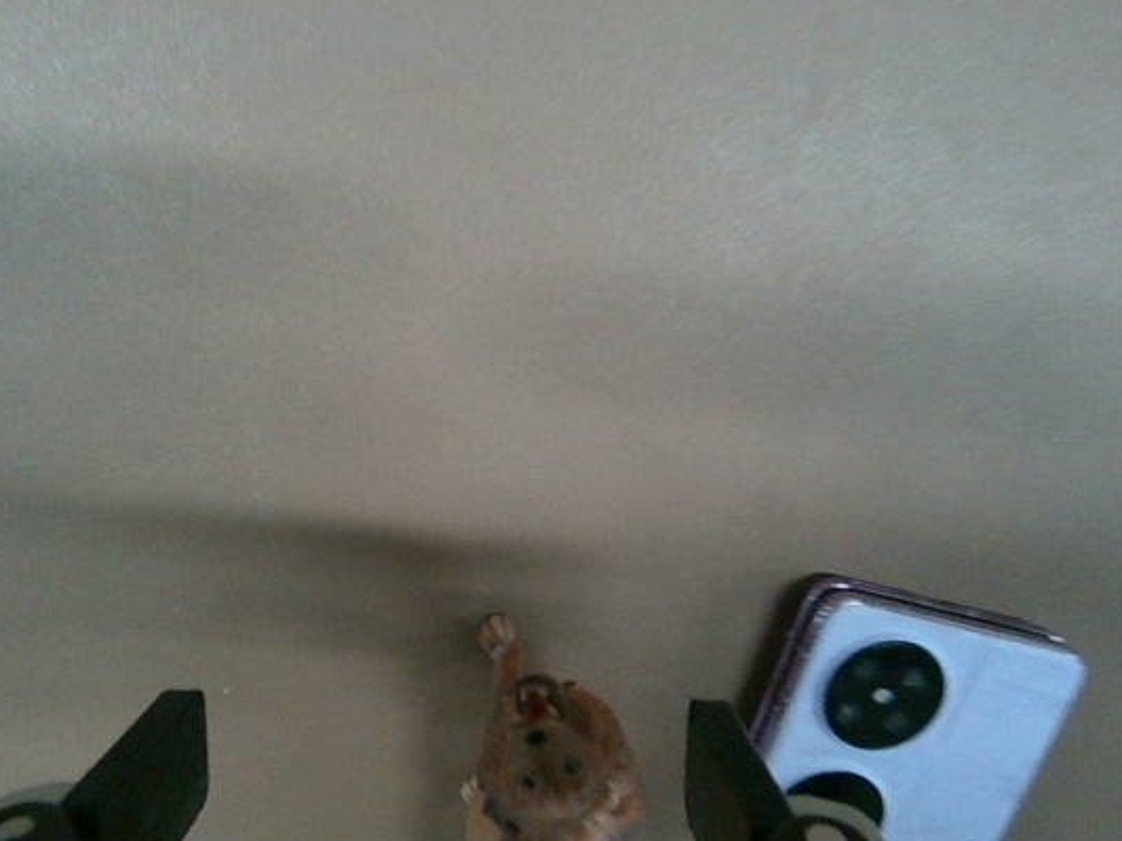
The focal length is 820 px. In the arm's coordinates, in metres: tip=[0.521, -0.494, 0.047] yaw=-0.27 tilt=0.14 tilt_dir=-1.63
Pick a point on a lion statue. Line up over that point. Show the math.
Lion statue: at (540, 797)
Spot straight below the gripper: (454, 632)
Offset right in the image ≈ 0.017 m
Offset up in the image ≈ -0.002 m
Image right, in the arm's axes = (cos(yaw), sin(yaw)) = (cos(-0.27), sin(-0.27)) = (0.964, -0.267)
Image up, in the arm's axes = (-sin(yaw), cos(yaw)) = (0.267, 0.964)
Move = offset right × image right + offset up × image up = 0.017 × (0.964, -0.267) + (-0.002) × (0.267, 0.964) = (0.016, -0.006) m
Target = tip + move = (0.521, -0.494) + (0.016, -0.006) = (0.537, -0.500) m
Length of the move = √(0.016² + (-0.006)²) = 0.017 m
Lined up before the move (within 0.02 m)? 0.017 < 0.02, so yes
